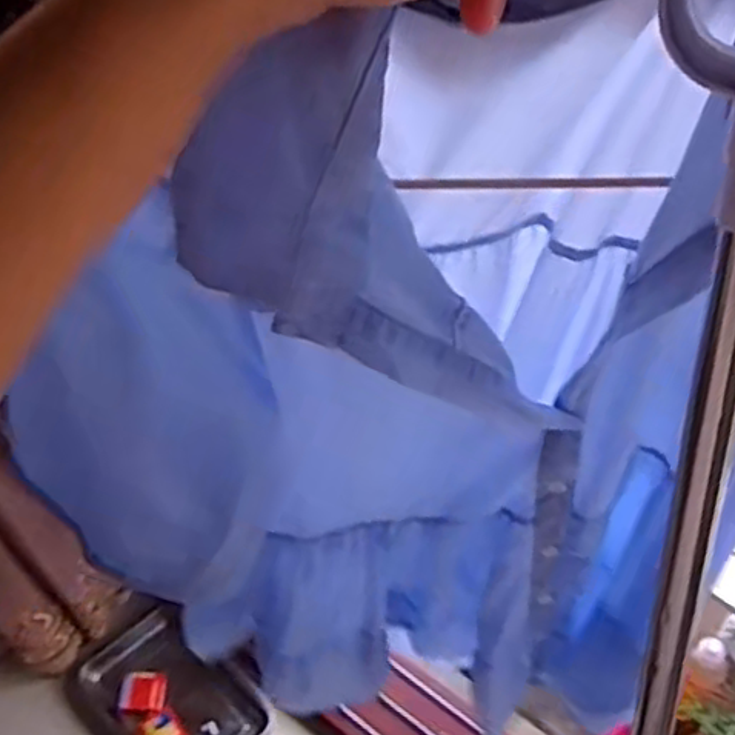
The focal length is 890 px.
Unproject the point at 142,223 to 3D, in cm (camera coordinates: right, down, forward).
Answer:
(-8.5, -5.4, 34.6)

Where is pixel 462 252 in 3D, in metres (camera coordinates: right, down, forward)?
(0.043, -0.052, 0.409)

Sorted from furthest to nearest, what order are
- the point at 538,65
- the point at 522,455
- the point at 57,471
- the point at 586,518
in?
the point at 586,518
the point at 522,455
the point at 57,471
the point at 538,65

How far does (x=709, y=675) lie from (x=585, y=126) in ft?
3.97

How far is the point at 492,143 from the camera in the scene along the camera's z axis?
344 millimetres

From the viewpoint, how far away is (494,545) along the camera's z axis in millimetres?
582

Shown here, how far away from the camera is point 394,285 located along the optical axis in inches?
13.65

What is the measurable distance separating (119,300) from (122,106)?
0.14 meters

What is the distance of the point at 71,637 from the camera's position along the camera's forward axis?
1.37 meters

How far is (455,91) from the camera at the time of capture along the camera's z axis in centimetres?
31.0

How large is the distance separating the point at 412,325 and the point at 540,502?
0.737 feet

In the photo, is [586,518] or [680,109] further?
[586,518]

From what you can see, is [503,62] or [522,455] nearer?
[503,62]

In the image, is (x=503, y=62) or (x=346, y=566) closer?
(x=503, y=62)

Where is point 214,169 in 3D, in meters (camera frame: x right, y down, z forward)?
(-0.050, -0.065, 0.304)

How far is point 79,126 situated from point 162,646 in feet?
4.47

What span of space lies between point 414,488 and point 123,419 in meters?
0.21

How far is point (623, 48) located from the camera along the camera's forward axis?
0.30 m

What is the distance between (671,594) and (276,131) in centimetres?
23.4

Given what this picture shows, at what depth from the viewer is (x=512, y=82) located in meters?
0.31

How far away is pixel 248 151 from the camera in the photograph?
296 millimetres

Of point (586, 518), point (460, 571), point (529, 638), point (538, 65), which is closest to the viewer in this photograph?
point (538, 65)

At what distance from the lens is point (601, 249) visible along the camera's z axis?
1.270 ft
